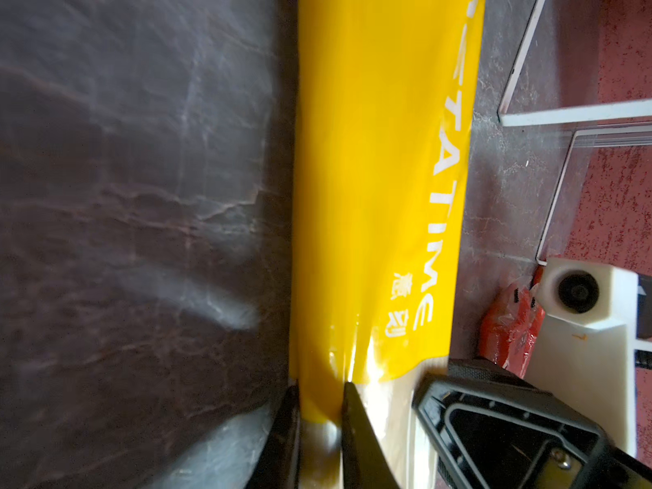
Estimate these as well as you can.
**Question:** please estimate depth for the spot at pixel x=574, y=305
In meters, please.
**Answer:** 0.149 m

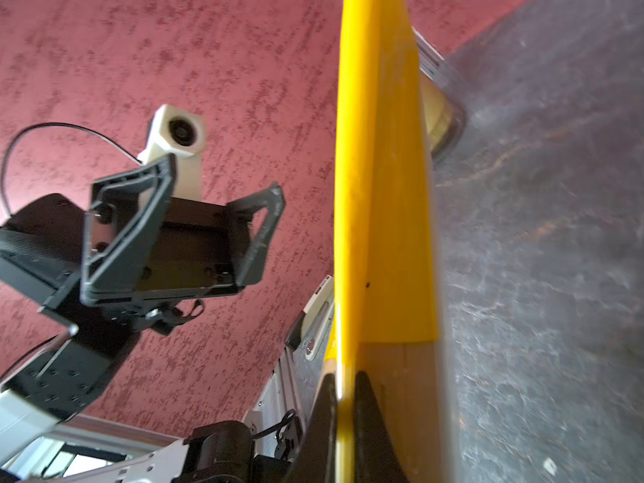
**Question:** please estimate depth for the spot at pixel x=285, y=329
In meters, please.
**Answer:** 0.668 m

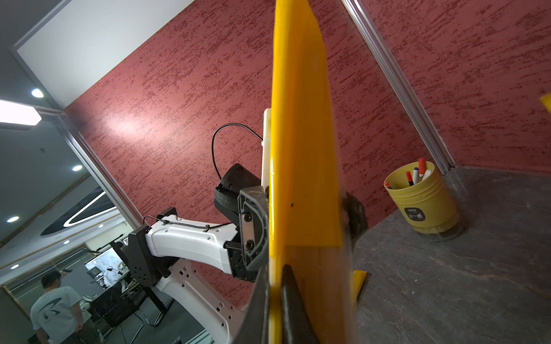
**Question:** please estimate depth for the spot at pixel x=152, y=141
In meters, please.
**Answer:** 0.687 m

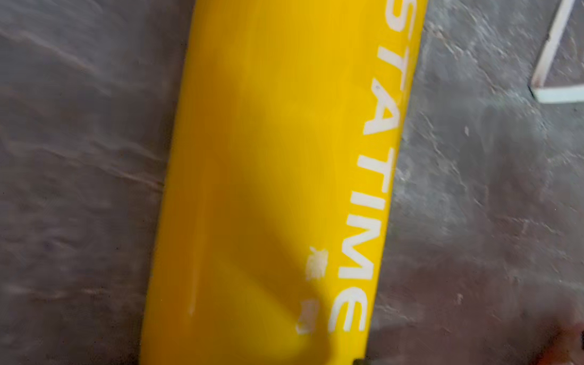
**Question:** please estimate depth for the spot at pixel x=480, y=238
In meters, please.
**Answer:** 0.207 m

